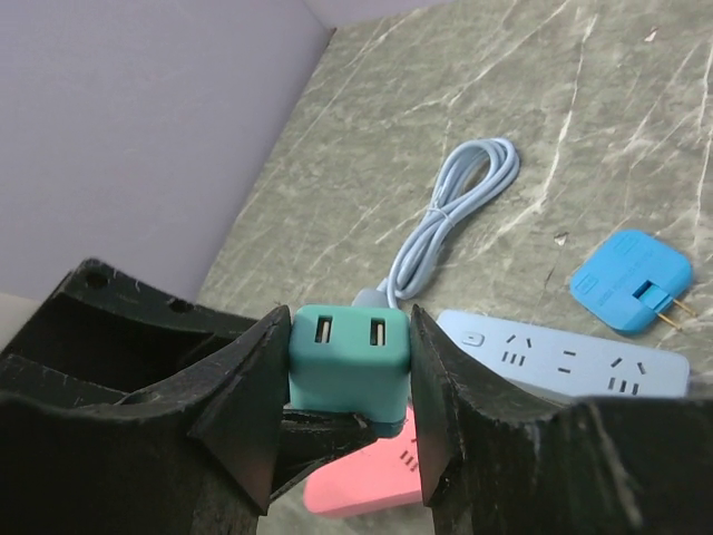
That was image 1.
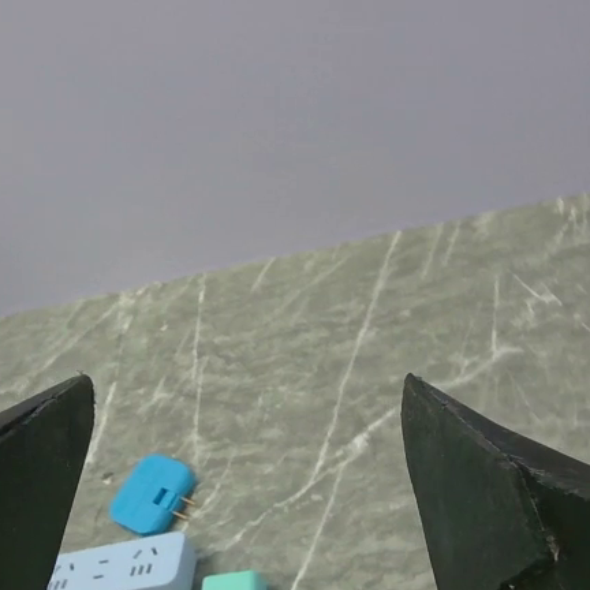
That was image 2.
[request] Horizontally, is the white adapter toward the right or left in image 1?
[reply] right
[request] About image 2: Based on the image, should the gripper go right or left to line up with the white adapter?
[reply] left
